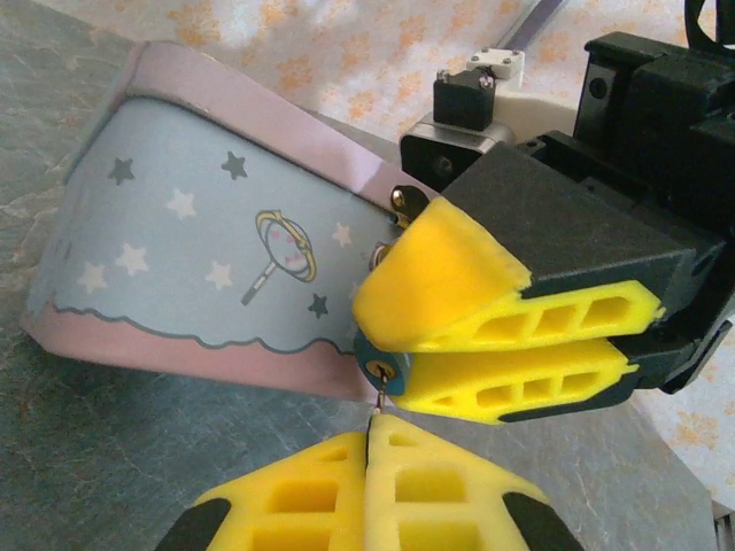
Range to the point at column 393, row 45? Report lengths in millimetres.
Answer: ~638 mm
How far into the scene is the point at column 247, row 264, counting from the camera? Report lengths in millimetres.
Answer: ~105 mm
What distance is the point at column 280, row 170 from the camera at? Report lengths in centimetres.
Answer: ~11 cm
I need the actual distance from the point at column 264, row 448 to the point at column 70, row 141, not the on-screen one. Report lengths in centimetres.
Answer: ~22 cm
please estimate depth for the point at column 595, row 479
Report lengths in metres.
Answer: ~0.41 m
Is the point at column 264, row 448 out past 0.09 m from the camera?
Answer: Yes
